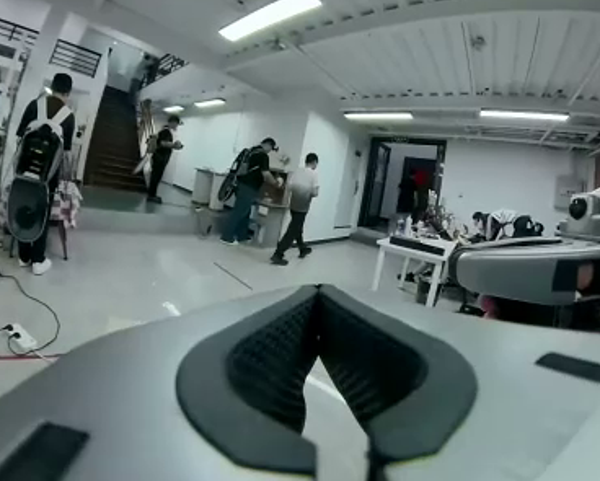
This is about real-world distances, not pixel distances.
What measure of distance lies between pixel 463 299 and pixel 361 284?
4.363 ft

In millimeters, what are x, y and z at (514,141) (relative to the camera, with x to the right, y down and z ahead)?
(3926, -1550, 3312)

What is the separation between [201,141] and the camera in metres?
5.010

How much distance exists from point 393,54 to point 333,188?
9.016 ft

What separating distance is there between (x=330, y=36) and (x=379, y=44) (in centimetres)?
64.7

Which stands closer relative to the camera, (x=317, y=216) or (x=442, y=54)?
(x=442, y=54)

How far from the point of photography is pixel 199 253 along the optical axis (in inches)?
123.47

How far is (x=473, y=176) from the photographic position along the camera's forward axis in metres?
3.944

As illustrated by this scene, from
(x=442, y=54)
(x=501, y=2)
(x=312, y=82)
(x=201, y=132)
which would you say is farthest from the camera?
(x=201, y=132)

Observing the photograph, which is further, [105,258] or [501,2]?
[105,258]

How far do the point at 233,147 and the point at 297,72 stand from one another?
1995 mm

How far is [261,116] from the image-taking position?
4.104 m

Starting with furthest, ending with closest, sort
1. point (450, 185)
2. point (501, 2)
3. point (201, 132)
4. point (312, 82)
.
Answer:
point (201, 132)
point (450, 185)
point (312, 82)
point (501, 2)

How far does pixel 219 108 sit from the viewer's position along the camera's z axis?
15.311 ft

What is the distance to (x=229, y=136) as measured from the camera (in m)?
4.546

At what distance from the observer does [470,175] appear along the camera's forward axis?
3.969 meters

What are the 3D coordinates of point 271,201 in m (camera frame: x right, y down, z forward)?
(-0.472, -0.627, 4.001)

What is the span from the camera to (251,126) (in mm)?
4233

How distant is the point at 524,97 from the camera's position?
221.2 centimetres

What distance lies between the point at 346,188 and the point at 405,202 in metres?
1.264

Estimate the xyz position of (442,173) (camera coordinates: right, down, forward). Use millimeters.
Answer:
(2799, -1183, 4247)

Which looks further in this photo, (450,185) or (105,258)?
(450,185)

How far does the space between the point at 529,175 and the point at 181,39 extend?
246.63 inches
